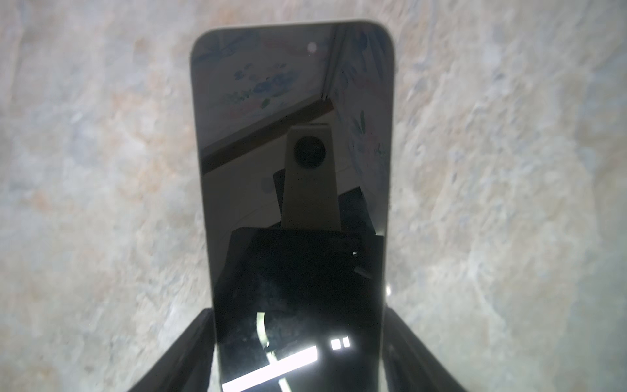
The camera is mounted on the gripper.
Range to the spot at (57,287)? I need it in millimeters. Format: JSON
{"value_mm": 117}

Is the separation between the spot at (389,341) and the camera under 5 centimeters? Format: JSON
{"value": false}

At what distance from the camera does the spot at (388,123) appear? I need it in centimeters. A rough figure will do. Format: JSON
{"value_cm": 8}

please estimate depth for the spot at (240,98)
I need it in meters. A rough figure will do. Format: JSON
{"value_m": 0.08}

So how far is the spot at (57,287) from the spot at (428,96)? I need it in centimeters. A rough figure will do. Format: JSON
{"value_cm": 20}

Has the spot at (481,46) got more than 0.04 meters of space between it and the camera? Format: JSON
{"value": true}

